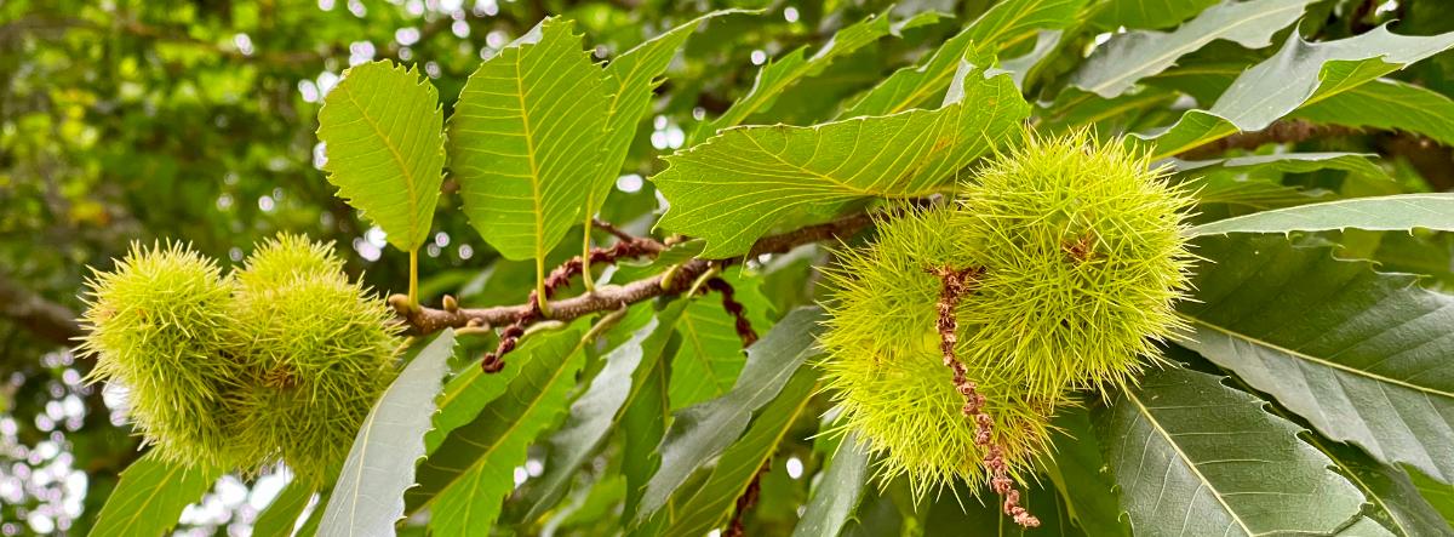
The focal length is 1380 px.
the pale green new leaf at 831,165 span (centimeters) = 8.7
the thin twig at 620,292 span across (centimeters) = 0.6
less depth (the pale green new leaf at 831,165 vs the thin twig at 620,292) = pale green new leaf
